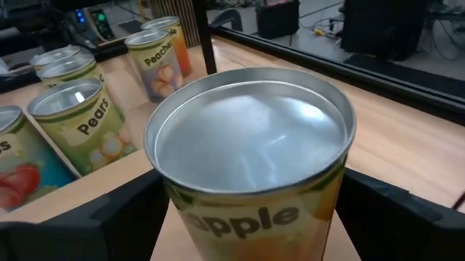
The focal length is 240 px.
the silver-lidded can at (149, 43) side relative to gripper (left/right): Left
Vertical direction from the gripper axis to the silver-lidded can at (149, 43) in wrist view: Up
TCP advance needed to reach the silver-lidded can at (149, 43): 10.0 in
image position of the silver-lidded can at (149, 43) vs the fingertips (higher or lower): Higher
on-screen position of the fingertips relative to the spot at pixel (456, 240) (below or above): Above
